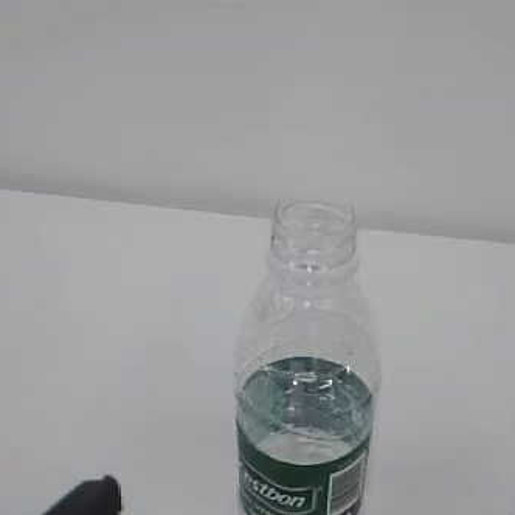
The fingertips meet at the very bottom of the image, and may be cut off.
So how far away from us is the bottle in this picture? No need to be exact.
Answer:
0.28 metres
